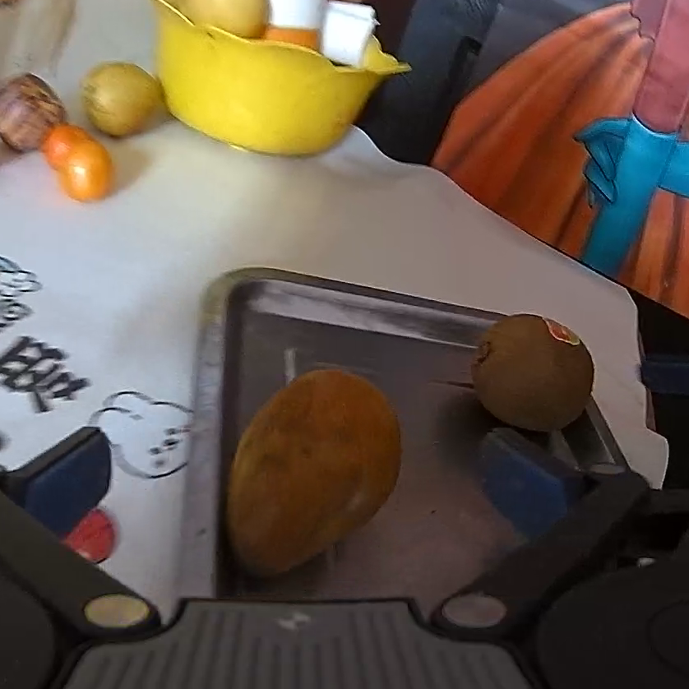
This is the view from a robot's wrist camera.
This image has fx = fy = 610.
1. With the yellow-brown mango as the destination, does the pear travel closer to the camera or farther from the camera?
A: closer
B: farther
A: closer
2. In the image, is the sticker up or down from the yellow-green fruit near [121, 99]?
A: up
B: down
B: down
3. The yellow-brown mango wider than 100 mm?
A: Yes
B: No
B: No
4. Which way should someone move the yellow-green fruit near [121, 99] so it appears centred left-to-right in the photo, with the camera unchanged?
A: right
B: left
A: right
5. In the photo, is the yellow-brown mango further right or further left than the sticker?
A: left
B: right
A: left
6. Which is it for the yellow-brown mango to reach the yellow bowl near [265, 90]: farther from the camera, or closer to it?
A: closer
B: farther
B: farther
